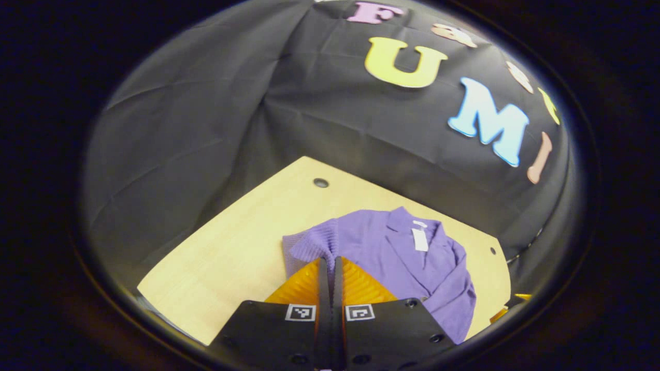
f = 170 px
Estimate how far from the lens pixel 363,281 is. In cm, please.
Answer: 9.3
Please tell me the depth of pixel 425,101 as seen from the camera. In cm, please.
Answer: 53.0
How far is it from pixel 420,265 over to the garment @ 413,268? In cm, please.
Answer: 3.4
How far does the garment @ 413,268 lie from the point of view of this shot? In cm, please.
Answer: 34.5
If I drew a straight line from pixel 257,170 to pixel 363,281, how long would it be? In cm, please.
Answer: 113.9
